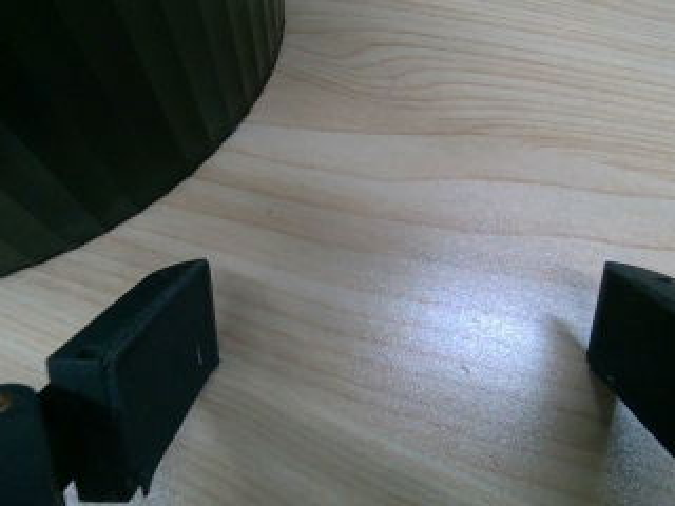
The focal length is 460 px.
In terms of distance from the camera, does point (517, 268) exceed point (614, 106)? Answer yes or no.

No.

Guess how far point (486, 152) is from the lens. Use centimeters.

12.5

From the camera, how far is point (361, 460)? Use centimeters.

9.0

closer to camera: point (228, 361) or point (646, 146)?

point (228, 361)

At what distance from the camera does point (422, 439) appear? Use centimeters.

9.1

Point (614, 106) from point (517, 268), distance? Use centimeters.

6.6

